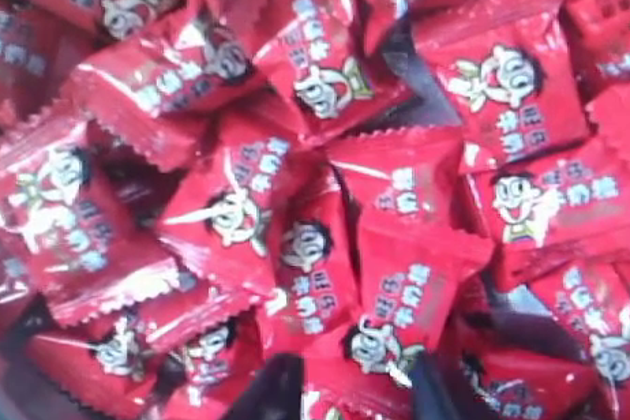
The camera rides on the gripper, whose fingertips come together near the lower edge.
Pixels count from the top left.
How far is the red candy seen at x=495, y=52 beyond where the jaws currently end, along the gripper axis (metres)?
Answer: 0.032 metres.
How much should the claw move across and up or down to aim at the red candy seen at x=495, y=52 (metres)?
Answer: Right 0.027 metres and up 0.057 metres.
